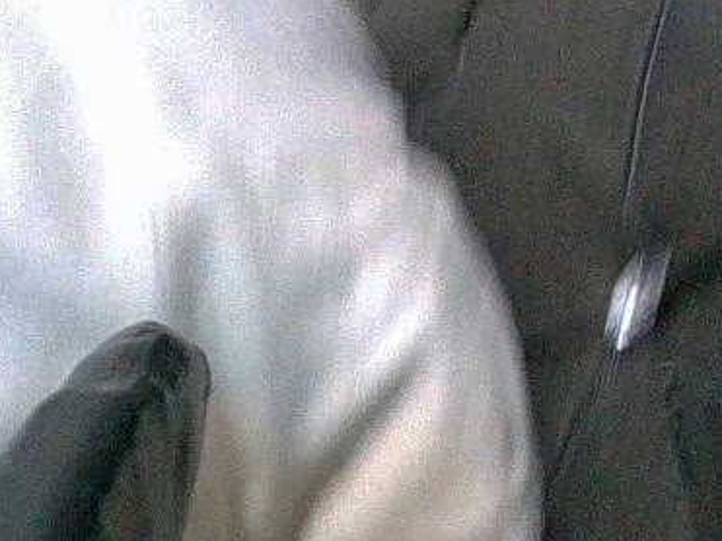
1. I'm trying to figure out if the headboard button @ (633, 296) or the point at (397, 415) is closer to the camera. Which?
The point at (397, 415)
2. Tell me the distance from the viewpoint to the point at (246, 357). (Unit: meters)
About 0.132 m
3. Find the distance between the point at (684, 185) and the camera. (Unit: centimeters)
About 19.7 cm
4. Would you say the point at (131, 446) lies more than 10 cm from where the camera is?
No
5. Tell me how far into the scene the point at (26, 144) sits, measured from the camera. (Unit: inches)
About 5.2 in
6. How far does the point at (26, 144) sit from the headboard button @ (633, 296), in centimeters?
About 14.4 cm
